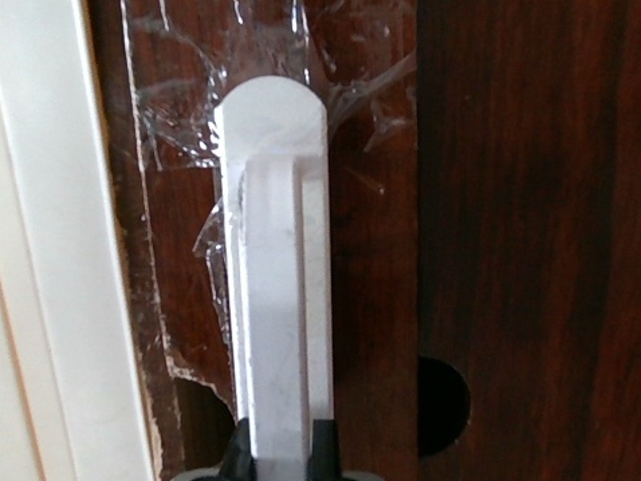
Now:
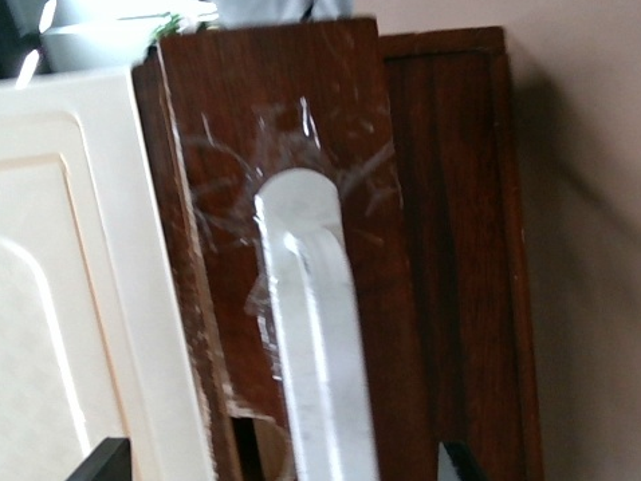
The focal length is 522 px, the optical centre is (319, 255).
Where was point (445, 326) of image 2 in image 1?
[567, 384]
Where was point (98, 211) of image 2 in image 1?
[1, 114]
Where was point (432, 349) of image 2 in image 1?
[536, 416]
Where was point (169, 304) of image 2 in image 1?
[111, 283]
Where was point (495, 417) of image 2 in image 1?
out of view
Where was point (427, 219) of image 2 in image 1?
[569, 199]
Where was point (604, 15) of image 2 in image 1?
out of view
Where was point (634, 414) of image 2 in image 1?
out of view
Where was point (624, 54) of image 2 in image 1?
out of view
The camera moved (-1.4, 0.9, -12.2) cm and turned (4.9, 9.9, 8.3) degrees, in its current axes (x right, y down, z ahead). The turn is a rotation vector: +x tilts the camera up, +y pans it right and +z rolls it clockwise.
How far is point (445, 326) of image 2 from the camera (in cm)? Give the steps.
Same point in image 1: (567, 384)
Lens distortion: small
Without the rotation = (567, 384) rotated by (-4.9, -9.9, -8.3) degrees = (486, 393)
Parallax in y = 393 − 326 = 67 px
Pixels from centre = 393 − 255 = 138 px
Depth = (focal length × move down − pixels from centre × move ahead) ÷ parallax = (522 × 0.9 − 138 × (-12.2)) ÷ 67 = (469.8 − (-1683.6)) ÷ 67 = 2153.4 ÷ 67 = 32.1 cm
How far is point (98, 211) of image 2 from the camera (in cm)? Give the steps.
Same point in image 1: (1, 114)
Lens distortion: small
Without the rotation = (1, 114) rotated by (-4.9, -9.9, -8.3) degrees = (-148, 205)
Parallax in x = -148 − 98 = -246 px
Pixels from centre = -148 − 319 = -467 px
Depth = (focal length × move right − pixels from centre × move ahead) ÷ parallax = (522 × (-1.4) − (-467) × (-12.2)) ÷ (-246) = (-730.8 − 5697.4) ÷ (-246) = -6428.2 ÷ (-246) = 26.1 cm
